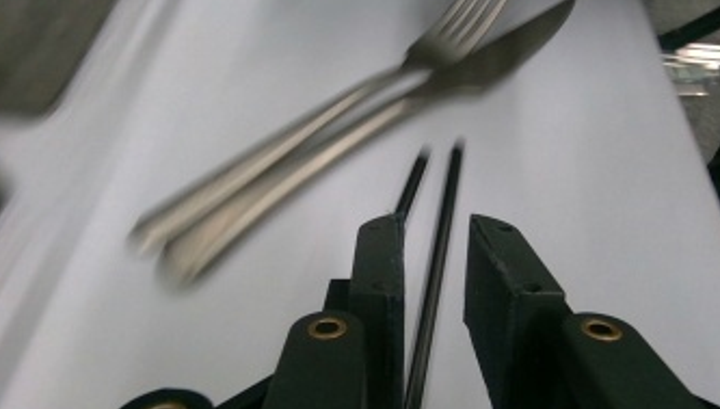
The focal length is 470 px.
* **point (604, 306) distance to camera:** 147 millimeters
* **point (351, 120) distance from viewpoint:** 192 millimeters
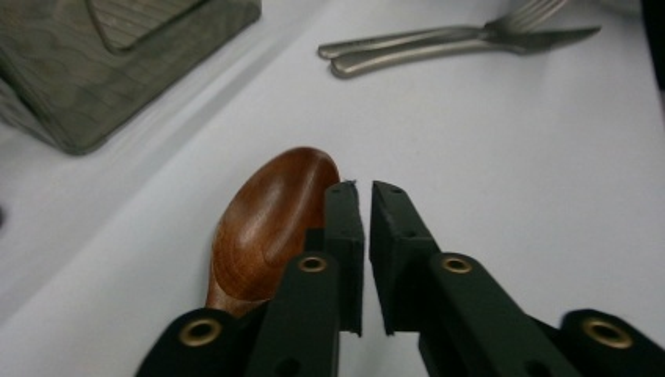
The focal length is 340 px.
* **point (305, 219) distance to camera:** 103 millimeters
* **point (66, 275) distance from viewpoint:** 121 millimeters
